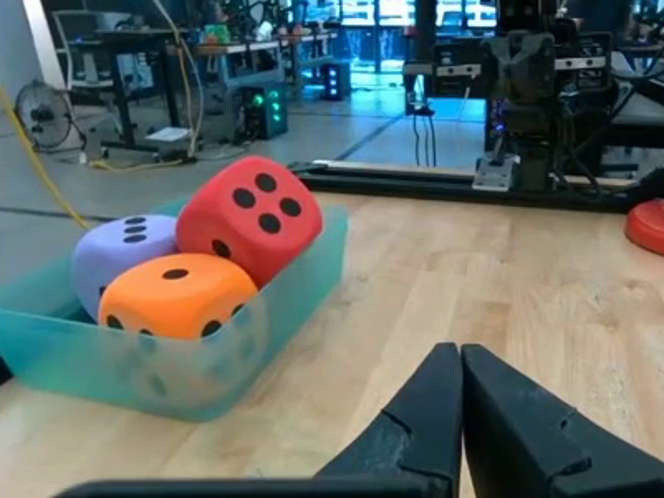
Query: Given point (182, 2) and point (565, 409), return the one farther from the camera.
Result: point (182, 2)
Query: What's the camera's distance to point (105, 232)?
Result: ~44.0 centimetres
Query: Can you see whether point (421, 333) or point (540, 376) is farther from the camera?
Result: point (421, 333)
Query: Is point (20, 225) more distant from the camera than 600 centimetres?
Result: no
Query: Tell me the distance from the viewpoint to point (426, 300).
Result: ~48.2 centimetres
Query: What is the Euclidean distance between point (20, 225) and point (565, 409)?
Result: ~345.0 centimetres
